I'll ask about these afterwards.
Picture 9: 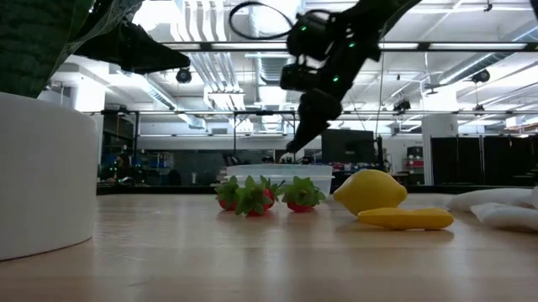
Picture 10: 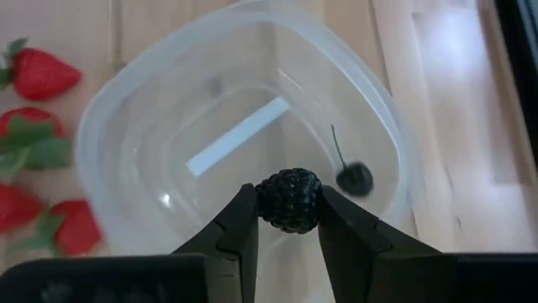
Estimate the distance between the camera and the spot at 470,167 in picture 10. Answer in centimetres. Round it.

roughly 23 centimetres

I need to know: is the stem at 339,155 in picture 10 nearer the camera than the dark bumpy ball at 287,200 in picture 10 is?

no

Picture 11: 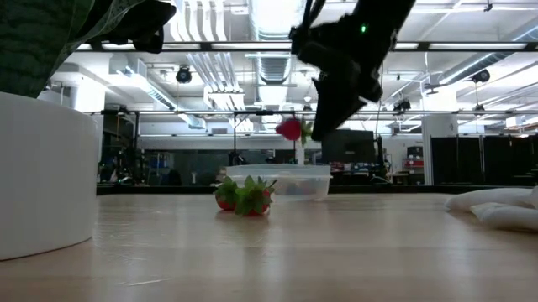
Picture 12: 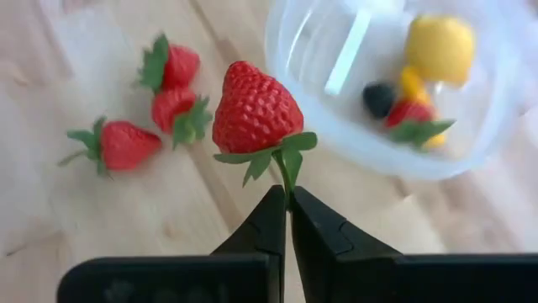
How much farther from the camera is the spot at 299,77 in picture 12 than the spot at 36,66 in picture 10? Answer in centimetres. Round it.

5 centimetres

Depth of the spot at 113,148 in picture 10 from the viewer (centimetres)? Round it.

roughly 18 centimetres

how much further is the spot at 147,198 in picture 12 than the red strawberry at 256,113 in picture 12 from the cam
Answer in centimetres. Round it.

roughly 7 centimetres

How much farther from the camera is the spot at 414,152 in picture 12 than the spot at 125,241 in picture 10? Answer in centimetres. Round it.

4 centimetres

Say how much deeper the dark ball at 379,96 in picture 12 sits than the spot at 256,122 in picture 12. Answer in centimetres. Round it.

roughly 9 centimetres

